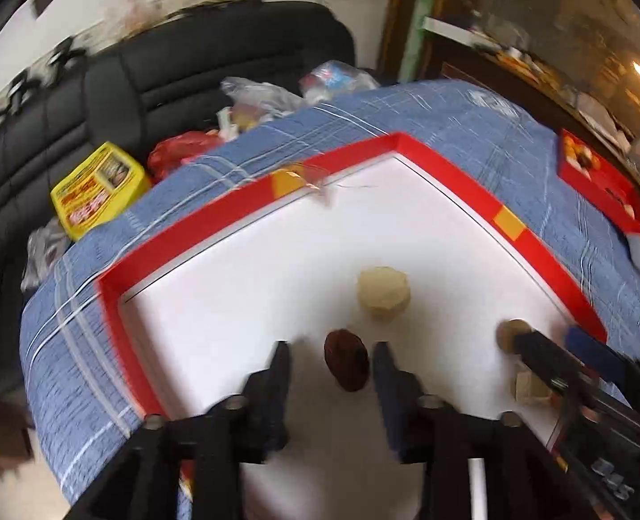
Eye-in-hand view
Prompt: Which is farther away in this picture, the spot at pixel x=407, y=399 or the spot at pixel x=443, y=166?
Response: spot at pixel x=443, y=166

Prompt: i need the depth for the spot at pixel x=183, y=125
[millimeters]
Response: 744

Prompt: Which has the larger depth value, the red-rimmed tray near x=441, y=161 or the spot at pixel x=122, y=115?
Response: spot at pixel x=122, y=115

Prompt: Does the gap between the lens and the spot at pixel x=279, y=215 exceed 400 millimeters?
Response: no

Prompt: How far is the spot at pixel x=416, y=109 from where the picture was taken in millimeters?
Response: 316

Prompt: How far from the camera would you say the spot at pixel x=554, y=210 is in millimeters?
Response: 239

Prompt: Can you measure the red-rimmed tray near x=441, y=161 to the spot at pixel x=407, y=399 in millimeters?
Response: 199

